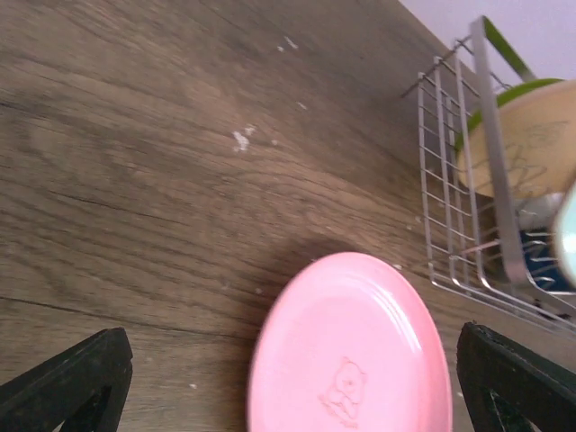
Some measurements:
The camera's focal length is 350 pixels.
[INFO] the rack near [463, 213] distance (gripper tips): 42 centimeters
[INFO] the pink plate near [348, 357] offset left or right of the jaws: right: 4 centimeters
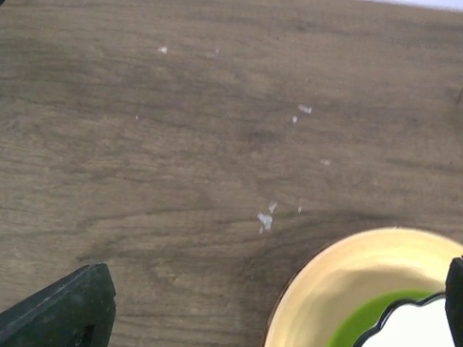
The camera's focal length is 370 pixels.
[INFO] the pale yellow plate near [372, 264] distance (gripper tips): 19 centimeters
